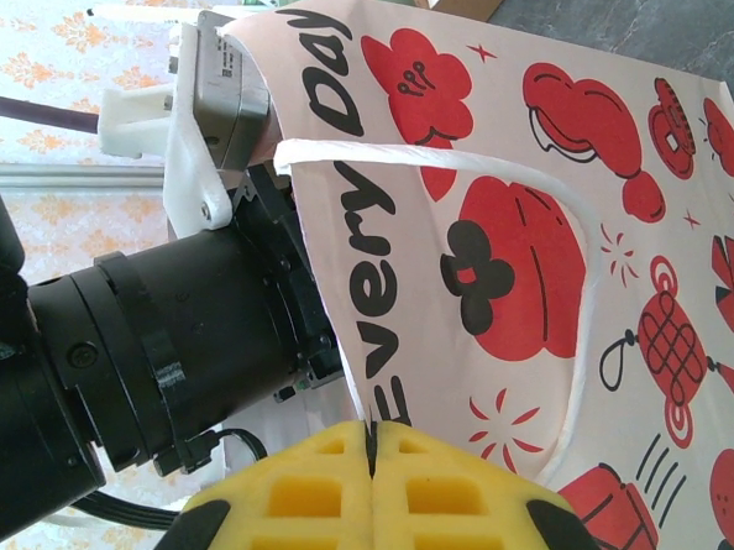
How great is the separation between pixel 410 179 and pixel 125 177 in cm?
83.0

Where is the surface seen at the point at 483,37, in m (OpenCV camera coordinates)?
(0.038, -0.077, 0.154)

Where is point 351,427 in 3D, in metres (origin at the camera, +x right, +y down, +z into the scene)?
(-0.003, 0.027, 0.085)

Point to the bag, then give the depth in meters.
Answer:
[531, 219], 0.146 meters

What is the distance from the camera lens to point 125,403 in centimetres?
11.8

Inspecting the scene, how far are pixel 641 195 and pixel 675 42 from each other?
0.146 meters

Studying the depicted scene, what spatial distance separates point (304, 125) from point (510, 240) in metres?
0.069

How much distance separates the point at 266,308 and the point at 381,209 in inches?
1.79

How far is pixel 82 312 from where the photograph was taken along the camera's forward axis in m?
0.117

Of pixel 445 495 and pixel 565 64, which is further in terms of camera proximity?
pixel 565 64

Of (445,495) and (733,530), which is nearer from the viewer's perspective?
(445,495)

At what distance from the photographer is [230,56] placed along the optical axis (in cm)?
15.5

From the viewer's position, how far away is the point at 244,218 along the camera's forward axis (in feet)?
0.470

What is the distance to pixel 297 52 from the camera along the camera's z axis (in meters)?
0.112

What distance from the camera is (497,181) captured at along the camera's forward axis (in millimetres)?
141

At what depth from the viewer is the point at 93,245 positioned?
0.783 m

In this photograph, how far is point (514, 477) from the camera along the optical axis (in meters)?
0.068

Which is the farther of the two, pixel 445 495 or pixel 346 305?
pixel 346 305
